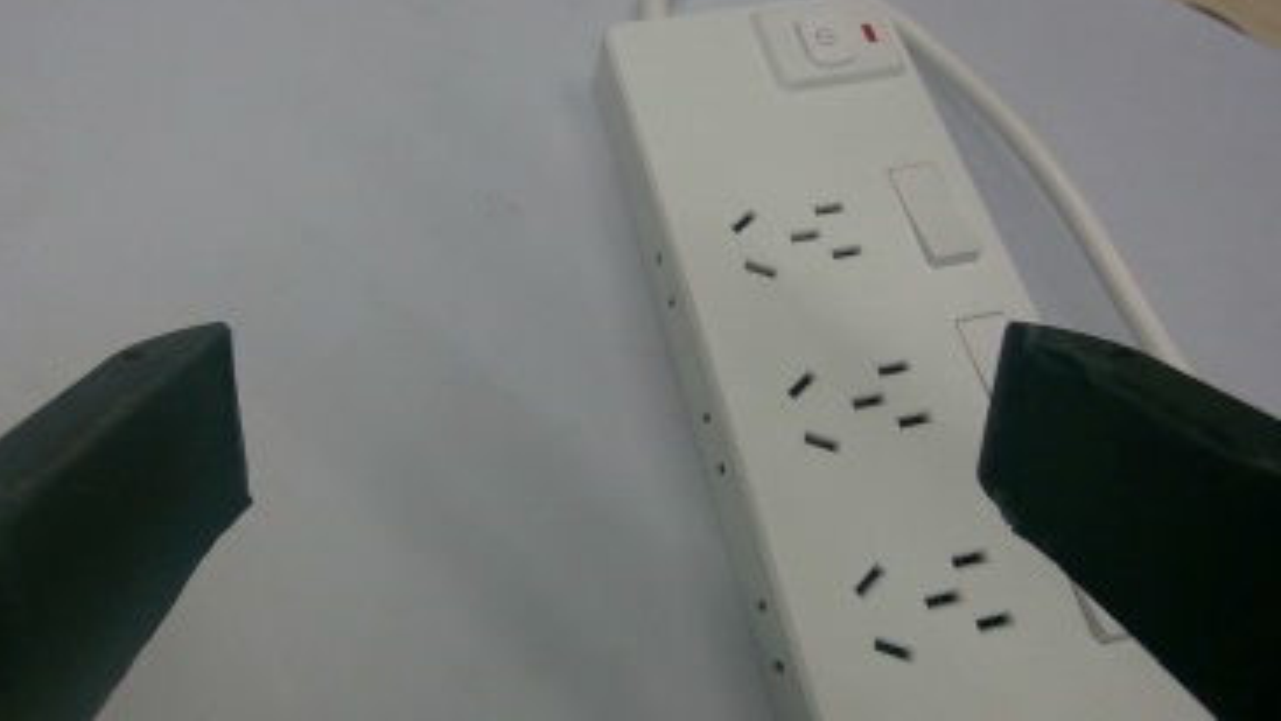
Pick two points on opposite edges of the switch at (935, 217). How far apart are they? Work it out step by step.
True span ~ 2.9 cm
Edges: (909, 165), (958, 262)
Span in the image = sqrt((958 - 909)**2 + (262 - 165)**2) = 109 px
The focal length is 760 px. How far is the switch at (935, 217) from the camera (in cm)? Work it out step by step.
Distance from the camera = focal length * true span / span in the image = 760 * 2.9 / 109 = 20.2 cm
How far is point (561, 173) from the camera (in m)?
0.23
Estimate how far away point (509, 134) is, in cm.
23.0
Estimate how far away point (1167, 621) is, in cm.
7.1
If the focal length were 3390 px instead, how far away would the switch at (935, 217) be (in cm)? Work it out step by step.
Distance from the camera = focal length * true span / span in the image = 3390 * 2.9 / 109 = 90.2 cm
